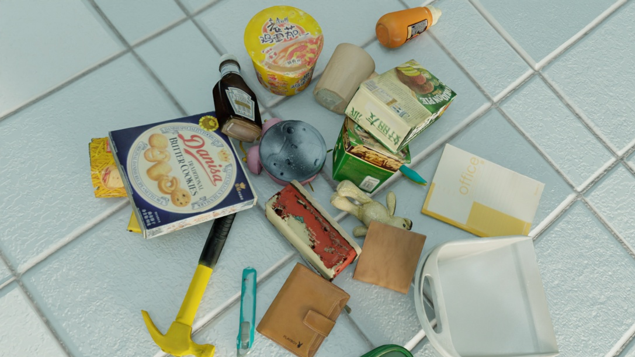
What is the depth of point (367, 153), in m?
0.876
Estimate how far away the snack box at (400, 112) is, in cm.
94.7
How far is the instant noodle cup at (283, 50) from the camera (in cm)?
98.1
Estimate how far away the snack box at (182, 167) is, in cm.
87.3
